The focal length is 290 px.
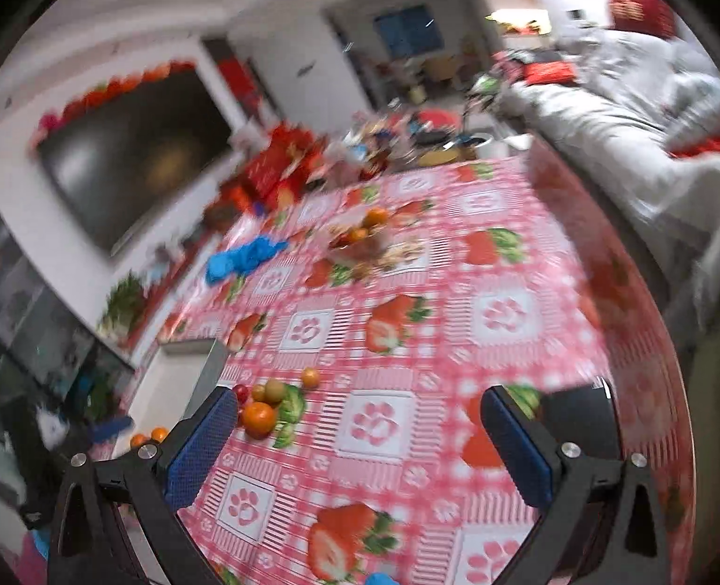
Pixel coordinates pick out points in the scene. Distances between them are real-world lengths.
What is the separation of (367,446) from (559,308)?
0.245m

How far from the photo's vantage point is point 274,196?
2130 millimetres

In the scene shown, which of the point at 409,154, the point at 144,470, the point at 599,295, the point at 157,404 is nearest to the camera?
the point at 144,470

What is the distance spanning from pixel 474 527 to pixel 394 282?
30.9 cm

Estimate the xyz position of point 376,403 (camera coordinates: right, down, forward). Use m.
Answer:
(0.017, 0.110, 0.273)

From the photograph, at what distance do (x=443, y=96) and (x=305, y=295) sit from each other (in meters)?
4.703

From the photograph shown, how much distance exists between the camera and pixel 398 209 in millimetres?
529

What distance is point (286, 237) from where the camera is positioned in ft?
2.103

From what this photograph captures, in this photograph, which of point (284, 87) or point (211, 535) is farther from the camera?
point (284, 87)

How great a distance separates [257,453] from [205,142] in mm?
2825

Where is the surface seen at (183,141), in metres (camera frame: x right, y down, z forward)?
(-1.541, -1.356, 1.935)

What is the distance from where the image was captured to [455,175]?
0.544 metres

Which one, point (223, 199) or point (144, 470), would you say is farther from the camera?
point (223, 199)

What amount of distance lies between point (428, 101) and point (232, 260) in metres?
4.537

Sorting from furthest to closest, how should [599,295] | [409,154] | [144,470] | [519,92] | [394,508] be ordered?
[519,92]
[409,154]
[599,295]
[394,508]
[144,470]

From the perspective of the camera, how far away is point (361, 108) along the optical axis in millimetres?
3912

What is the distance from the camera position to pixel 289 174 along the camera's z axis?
7.636 ft

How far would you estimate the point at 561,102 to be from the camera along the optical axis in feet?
3.355

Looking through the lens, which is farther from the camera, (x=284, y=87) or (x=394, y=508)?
(x=284, y=87)

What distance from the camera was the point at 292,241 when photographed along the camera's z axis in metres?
0.614

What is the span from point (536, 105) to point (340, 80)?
11.386 ft

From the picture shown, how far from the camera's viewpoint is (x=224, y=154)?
2.399m

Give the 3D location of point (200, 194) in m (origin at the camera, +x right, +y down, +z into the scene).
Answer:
(-1.428, -0.899, 2.215)
